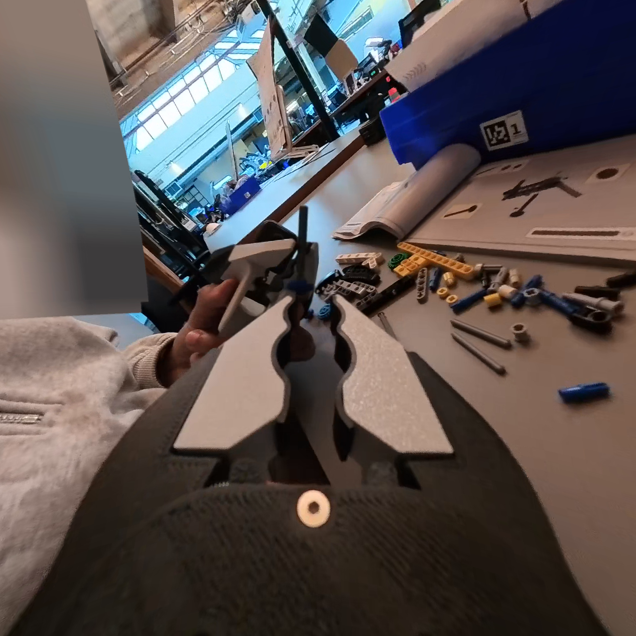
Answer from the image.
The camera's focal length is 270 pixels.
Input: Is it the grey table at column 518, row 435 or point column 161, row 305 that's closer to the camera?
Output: The grey table at column 518, row 435.
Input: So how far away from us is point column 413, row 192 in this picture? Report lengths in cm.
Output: 30.0 cm.
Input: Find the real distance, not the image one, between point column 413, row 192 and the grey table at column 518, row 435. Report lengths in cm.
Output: 26.0 cm.
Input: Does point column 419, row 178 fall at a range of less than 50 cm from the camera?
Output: Yes.
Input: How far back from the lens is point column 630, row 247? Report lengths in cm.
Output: 14.6 cm.
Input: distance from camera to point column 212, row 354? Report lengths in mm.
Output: 91 mm.
